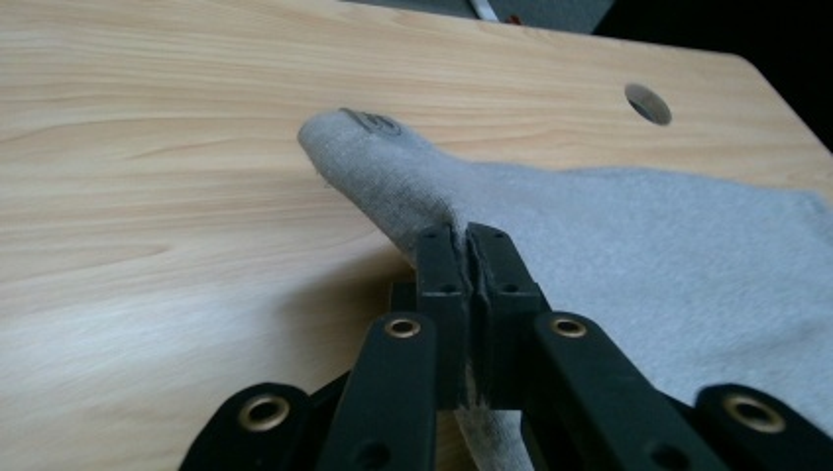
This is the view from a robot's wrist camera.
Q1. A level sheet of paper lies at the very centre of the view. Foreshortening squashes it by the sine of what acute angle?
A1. 54 deg.

